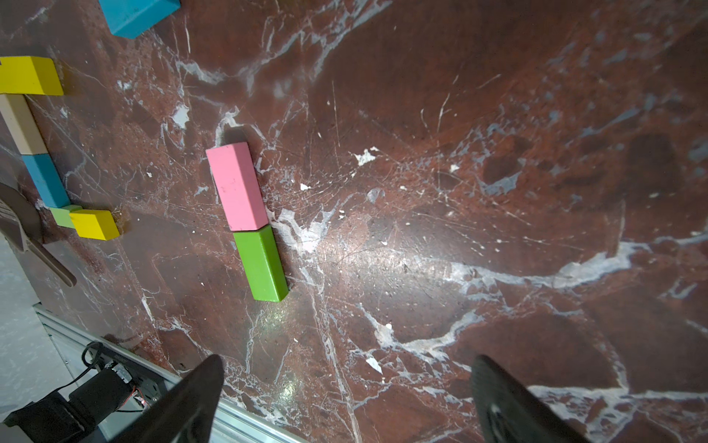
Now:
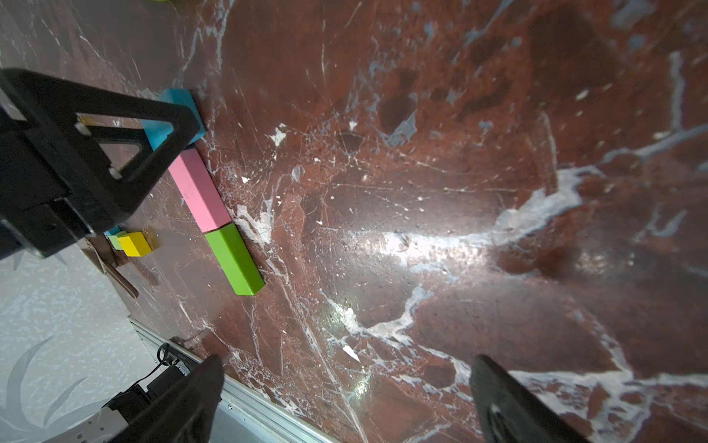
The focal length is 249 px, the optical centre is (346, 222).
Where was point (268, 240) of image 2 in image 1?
[310, 250]
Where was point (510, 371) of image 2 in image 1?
[532, 386]
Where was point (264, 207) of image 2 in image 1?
[320, 218]
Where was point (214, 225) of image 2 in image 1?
[254, 225]
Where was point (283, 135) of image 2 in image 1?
[372, 158]
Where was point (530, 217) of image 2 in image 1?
[589, 271]
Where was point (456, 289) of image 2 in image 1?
[506, 317]
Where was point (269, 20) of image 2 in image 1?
[397, 54]
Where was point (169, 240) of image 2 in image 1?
[156, 228]
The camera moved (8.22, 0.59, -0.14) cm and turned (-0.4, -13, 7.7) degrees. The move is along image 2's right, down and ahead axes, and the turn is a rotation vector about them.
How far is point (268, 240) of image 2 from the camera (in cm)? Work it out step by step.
Same point in image 1: (310, 250)
Lens distortion: small
Without the rotation = (310, 250) rotated by (0.4, 13, -7.7) degrees = (371, 249)
Disparity in x = 371 − 268 = 103 px
Pixels from centre = 371 − 346 = 25 px
Depth = (focal length × move right − pixels from centre × move ahead) ÷ disparity = (249 × 8.22 − 25 × (-0.14)) ÷ 103 = (2046.78 − (-3.5)) ÷ 103 = 2050.28 ÷ 103 = 19.9 cm
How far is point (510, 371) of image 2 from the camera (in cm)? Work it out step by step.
Same point in image 1: (532, 386)
Lens distortion: small, but non-square pixels can throw off triangulation
Depth by eye ≈ 13.3 cm
